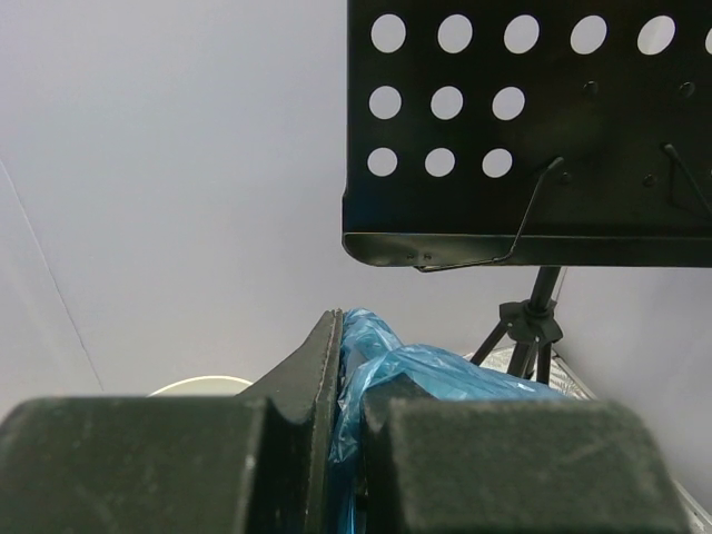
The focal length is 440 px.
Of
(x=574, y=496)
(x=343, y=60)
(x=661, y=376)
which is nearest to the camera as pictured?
(x=574, y=496)

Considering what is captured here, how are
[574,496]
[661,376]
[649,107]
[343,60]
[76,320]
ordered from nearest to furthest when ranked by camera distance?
1. [574,496]
2. [649,107]
3. [343,60]
4. [76,320]
5. [661,376]

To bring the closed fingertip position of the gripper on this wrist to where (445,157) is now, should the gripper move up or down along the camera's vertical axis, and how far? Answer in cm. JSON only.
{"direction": "up", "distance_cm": 10.2}

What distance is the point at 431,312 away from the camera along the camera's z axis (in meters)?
0.758

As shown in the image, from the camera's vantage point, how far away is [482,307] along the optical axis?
2.612ft

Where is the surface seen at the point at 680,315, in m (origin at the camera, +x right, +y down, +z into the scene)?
(0.466, 0.062, 0.602)

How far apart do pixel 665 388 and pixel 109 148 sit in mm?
811

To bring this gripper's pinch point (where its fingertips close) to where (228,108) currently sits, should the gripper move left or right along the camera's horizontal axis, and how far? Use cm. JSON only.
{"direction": "left", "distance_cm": 12.7}

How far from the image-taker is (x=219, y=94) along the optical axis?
0.458 m

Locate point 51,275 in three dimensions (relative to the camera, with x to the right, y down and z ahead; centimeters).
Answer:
(-34.7, 0.5, 50.7)

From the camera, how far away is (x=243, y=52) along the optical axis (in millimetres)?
443

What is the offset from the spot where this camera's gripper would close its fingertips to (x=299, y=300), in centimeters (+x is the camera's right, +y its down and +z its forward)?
(-6.9, 2.6, 50.0)

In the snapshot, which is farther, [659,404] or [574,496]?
[659,404]

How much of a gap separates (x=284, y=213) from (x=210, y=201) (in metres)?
0.092

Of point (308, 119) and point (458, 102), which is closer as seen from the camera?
point (458, 102)

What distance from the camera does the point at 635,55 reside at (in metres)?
0.282

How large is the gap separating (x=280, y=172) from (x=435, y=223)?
0.816ft

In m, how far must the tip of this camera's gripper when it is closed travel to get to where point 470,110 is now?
0.219

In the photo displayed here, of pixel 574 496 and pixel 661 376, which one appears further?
pixel 661 376

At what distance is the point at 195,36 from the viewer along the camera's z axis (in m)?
0.422

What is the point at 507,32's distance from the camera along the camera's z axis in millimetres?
277

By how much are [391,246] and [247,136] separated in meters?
0.245

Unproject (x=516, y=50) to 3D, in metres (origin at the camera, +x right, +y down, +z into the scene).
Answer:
(0.111, -0.144, 0.283)

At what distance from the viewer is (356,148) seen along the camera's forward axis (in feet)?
1.048

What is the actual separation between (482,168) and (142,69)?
0.339m

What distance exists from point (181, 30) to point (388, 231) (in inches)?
11.16

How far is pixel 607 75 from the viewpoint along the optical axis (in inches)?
11.36
